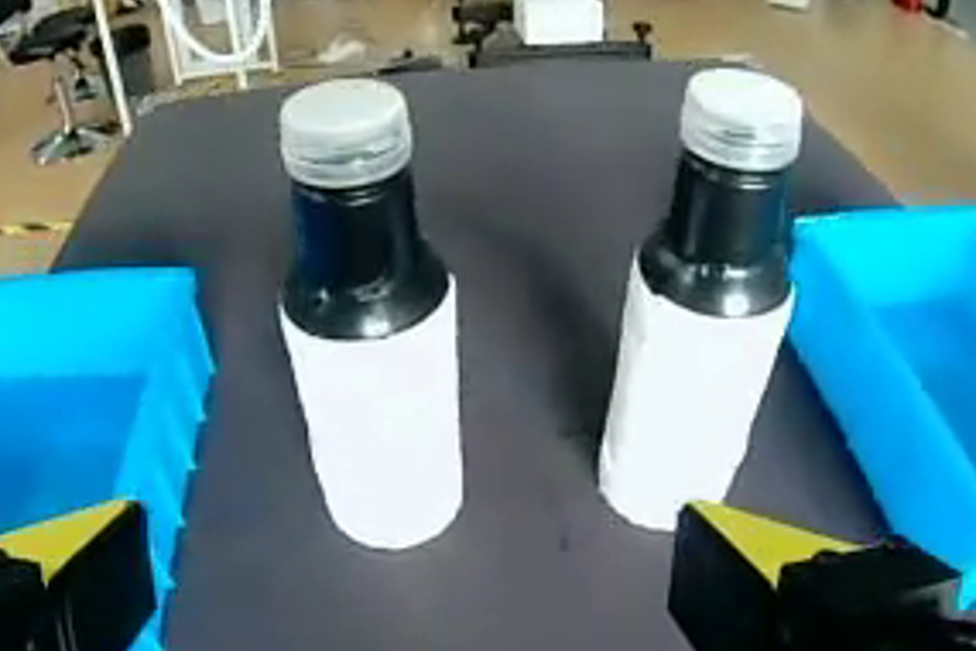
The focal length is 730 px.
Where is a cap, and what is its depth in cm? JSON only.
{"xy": [340, 128], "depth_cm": 20.6}
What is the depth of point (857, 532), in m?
0.29
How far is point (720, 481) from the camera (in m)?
0.29
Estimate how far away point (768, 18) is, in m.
3.28
